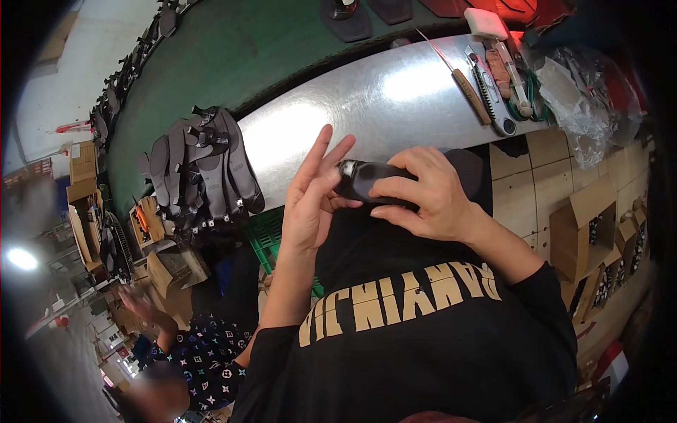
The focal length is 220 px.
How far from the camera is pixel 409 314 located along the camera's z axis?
192 millimetres

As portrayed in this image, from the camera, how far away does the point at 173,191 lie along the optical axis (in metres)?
0.40

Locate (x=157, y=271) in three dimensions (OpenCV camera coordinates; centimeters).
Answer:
(-71.5, 24.1, 63.2)

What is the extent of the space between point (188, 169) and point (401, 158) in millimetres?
447

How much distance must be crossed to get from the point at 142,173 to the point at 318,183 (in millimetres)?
820

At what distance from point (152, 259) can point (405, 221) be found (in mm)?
936

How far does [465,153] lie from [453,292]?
211 mm

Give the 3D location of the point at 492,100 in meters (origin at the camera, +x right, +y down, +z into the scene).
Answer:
(0.248, -0.176, 0.237)

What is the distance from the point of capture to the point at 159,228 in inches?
21.75

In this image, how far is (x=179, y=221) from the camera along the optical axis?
0.40 m

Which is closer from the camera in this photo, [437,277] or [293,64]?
[437,277]

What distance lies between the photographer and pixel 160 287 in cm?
64.2

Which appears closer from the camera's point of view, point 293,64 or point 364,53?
point 364,53

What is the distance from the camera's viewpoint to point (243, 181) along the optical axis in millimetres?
404

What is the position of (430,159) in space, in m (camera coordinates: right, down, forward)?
(0.104, -0.056, 0.211)

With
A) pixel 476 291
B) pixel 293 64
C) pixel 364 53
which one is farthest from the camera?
pixel 293 64

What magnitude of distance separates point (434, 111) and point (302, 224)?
26.4 cm

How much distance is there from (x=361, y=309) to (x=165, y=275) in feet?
2.64

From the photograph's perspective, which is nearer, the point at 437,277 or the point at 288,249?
the point at 437,277

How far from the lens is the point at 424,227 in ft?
0.75

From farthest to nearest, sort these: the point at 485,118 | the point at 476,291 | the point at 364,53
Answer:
the point at 364,53, the point at 485,118, the point at 476,291

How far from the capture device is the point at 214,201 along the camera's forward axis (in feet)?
1.34

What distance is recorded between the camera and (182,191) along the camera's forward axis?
418 mm
